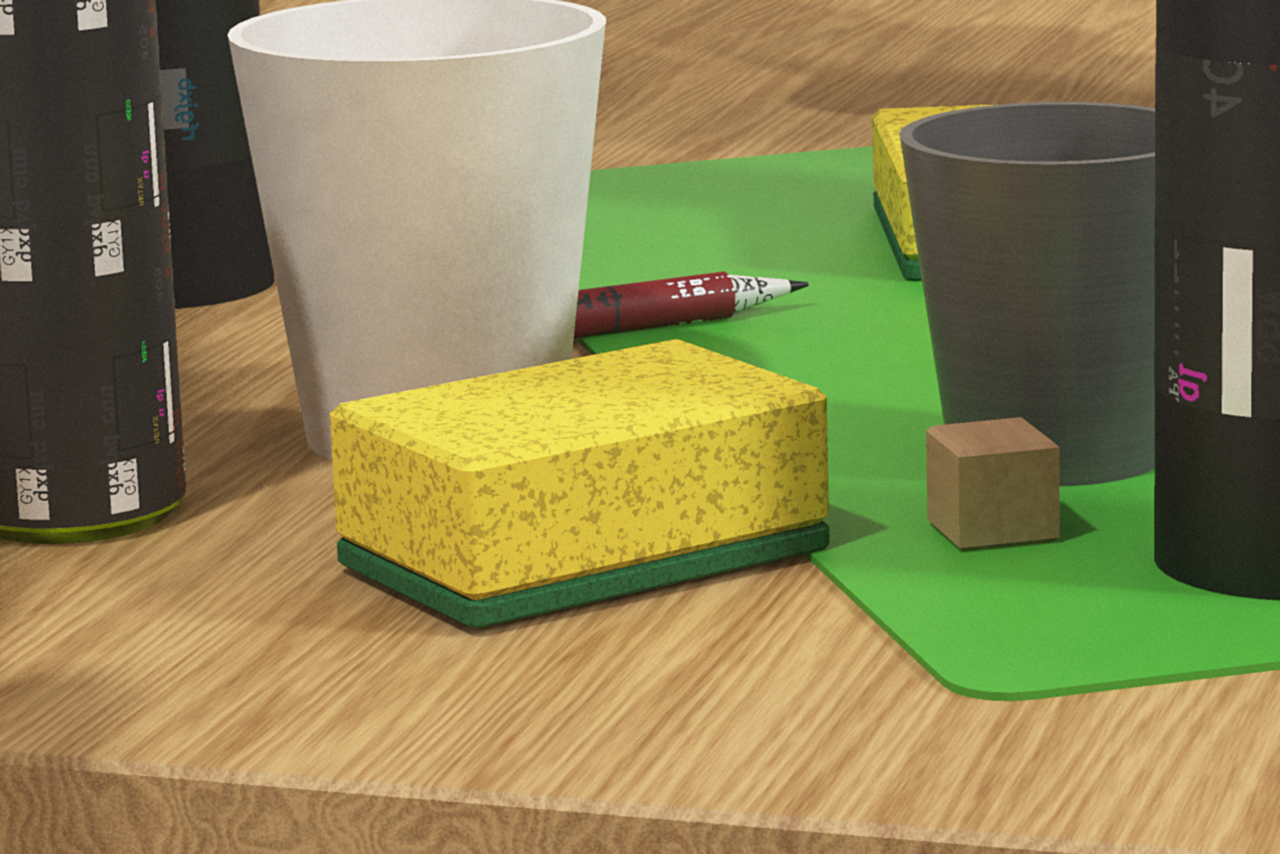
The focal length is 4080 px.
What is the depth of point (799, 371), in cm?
105.9
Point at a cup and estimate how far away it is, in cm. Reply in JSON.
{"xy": [1042, 273], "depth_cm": 93.0}
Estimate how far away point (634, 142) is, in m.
1.36
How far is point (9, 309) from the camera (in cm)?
91.9
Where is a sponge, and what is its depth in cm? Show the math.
Position in the image: (579, 480)
Edges: (336, 529), (827, 436)
Apparent span = √((827 - 336)² + (529 - 436)²) = 500 px
True span ≈ 11.1 cm
Depth = focal length · true span / apparent span = 4080 · 11.1 / 500 = 90.6 cm
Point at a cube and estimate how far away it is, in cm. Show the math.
Position in the image: (993, 484)
Edges: (927, 485), (1058, 482)
Apparent span = √((1058 - 927)² + (485 - 482)²) = 131 px
True span ≈ 3.1 cm
Depth = focal length · true span / apparent span = 4080 · 3.1 / 131 = 96.5 cm
